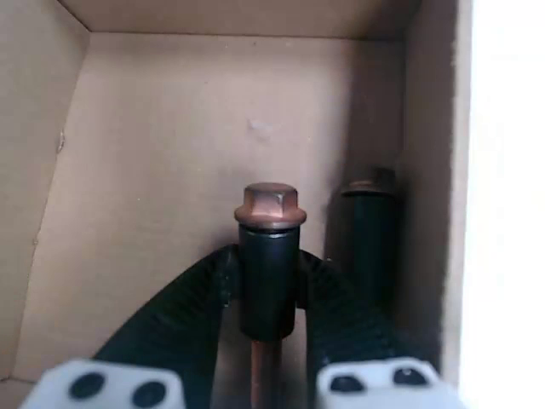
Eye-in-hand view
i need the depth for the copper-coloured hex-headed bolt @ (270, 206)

116 mm

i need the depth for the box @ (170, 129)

162 mm

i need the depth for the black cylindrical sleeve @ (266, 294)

120 mm

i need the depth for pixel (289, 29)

157 mm

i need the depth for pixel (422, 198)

109 mm

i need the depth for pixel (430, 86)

115 mm

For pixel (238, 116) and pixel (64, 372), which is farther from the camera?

pixel (238, 116)

